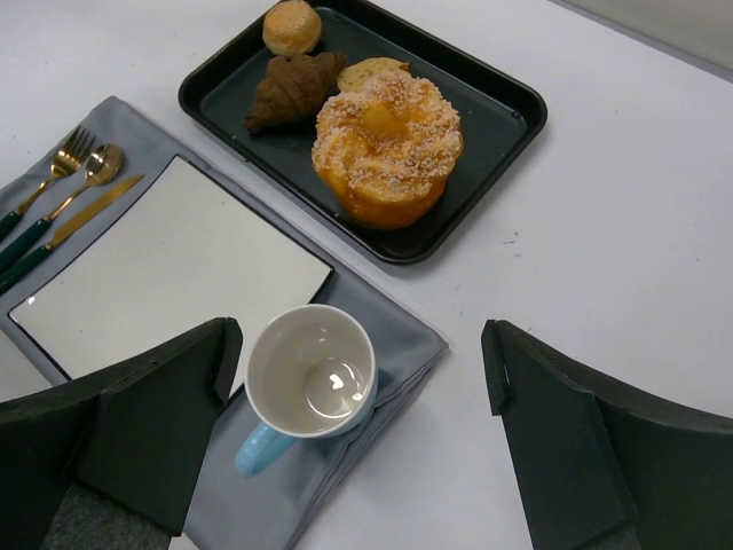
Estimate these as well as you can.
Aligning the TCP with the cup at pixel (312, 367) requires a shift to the left.
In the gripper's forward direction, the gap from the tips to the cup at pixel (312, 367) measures 4 inches.
